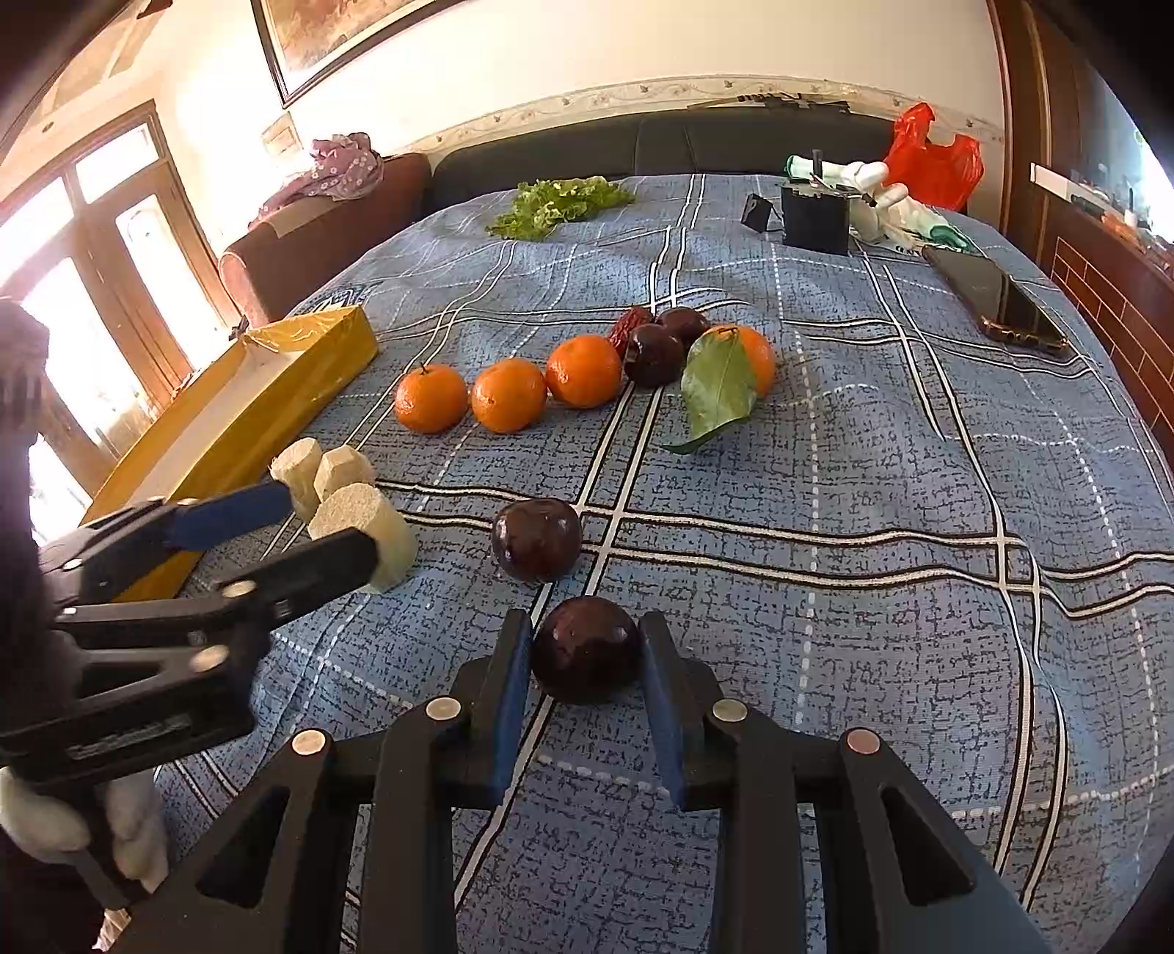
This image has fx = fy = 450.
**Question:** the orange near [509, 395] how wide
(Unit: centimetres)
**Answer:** To fit around the orange near [509, 395], the fingers should spread 3.4 centimetres.

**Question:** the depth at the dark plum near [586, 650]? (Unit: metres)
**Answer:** The z-distance from the camera to the dark plum near [586, 650] is 0.106 metres.

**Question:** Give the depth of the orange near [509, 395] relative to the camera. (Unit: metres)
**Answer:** Seen from the camera, the orange near [509, 395] lies at a depth of 0.189 metres.

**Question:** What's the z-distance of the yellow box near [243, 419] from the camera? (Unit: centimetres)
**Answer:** The distance between the lens and the yellow box near [243, 419] is 21.3 centimetres.

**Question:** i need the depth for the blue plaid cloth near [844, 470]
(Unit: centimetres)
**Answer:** The blue plaid cloth near [844, 470] has a depth from the camera of 14.9 centimetres.

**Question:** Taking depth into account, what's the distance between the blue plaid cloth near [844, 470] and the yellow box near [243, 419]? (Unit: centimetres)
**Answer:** The actual distance between the blue plaid cloth near [844, 470] and the yellow box near [243, 419] is close to 31.2 centimetres.

